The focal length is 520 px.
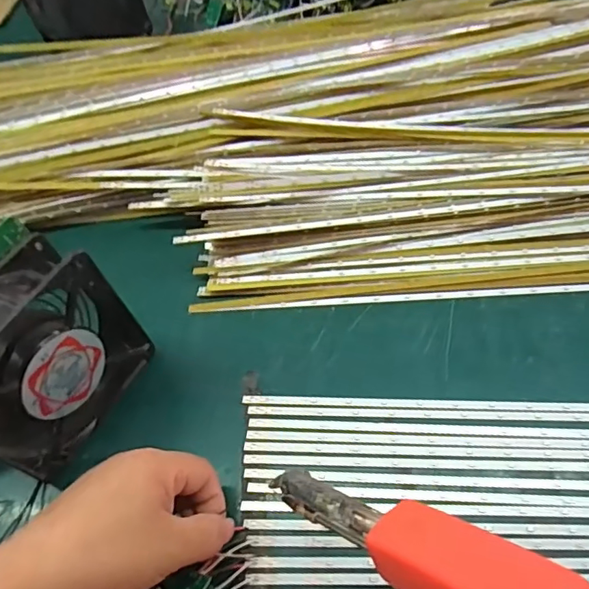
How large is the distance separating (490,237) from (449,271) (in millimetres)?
45

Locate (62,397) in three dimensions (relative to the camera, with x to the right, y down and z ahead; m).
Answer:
(-0.147, 0.068, 0.352)

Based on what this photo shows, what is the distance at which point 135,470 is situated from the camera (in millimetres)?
283

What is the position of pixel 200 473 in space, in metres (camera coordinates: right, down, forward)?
(-0.054, 0.107, 0.312)

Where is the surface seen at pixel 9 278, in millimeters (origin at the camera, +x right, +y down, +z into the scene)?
(-164, -8, 330)

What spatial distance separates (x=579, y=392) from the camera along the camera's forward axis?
13.63 inches

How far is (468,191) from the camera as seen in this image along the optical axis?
43.6 centimetres

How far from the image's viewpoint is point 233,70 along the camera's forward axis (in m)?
0.547

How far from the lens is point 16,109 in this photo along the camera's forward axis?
1.874 ft

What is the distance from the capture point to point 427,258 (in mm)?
424

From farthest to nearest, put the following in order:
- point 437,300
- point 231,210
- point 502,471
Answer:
point 231,210 > point 437,300 > point 502,471

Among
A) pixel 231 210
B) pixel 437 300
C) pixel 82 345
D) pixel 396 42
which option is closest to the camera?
pixel 82 345

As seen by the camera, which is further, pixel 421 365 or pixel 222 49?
pixel 222 49

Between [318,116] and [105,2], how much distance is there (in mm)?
355

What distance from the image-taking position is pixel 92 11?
0.680 metres

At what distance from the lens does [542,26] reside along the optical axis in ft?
1.720

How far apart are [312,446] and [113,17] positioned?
60.2 centimetres

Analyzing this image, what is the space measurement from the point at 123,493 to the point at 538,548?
23.9 centimetres

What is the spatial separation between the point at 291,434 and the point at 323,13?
531mm

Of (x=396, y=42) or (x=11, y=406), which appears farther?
(x=396, y=42)

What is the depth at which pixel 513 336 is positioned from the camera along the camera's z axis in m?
0.383

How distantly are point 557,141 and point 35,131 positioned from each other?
1.591ft

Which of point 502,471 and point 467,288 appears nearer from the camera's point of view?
point 502,471
